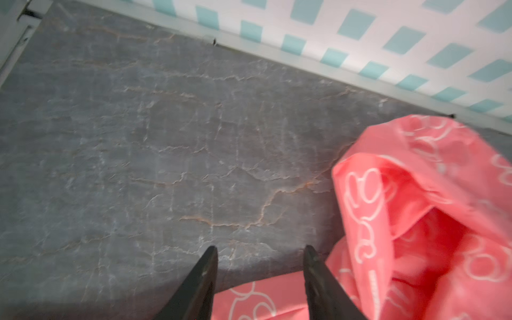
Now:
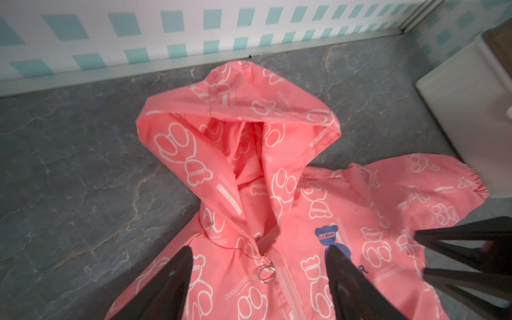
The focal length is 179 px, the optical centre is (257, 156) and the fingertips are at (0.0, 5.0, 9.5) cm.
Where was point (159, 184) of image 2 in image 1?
[293, 203]
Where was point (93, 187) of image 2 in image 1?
[242, 166]
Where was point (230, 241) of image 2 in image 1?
out of view
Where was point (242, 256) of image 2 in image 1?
out of view
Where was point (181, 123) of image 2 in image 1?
[380, 174]
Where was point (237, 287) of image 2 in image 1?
out of view
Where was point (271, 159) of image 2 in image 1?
[462, 294]
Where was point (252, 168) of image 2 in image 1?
[407, 268]
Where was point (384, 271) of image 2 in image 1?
out of view
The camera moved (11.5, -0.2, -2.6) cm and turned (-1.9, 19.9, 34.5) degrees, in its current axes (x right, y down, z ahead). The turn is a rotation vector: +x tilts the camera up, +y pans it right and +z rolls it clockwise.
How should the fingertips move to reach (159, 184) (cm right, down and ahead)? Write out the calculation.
Same point in image 1: (293, 203)
Lens distortion: small
With the camera's turn undone = (293, 203) rotated by (1.9, -19.9, -34.5) degrees = (252, 186)
Disparity in x = 252 − 159 = 93 px
Pixels from centre = 252 − 257 = -5 px
Depth = (focal length × move right − pixels from centre × move ahead) ÷ disparity = (179 × 11.5 − (-5) × (-2.6)) ÷ 93 = (2058.5 − 13) ÷ 93 = 2045.5 ÷ 93 = 22.0 cm
Right of the camera ≈ -12.1 cm
Down from the camera ≈ 3.2 cm
From the fingertips = (right, down, depth) − fingertips = (-12.1, 3.2, 22.0) − (0.0, 5.0, 9.5) = (-12.1, -1.8, 12.5) cm
Between the fingers? no
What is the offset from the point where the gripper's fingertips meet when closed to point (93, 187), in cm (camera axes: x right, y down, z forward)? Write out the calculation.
Same point in image 1: (242, 166)
Lens distortion: small
With the camera's turn undone = (242, 166) rotated by (1.9, -19.9, -34.5) degrees = (187, 188)
Disparity in x = 187 − 93 = 94 px
Pixels from centre = 187 − 257 = -70 px
Depth = (focal length × move right − pixels from centre × move ahead) ÷ disparity = (179 × 11.5 − (-70) × (-2.6)) ÷ 94 = (2058.5 − 182) ÷ 94 = 1876.5 ÷ 94 = 20.0 cm
Right of the camera ≈ -18.4 cm
Down from the camera ≈ 3.3 cm
From the fingertips = (right, down, depth) − fingertips = (-18.4, 3.3, 20.0) − (0.0, 5.0, 9.5) = (-18.4, -1.7, 10.5) cm
Between the fingers? no
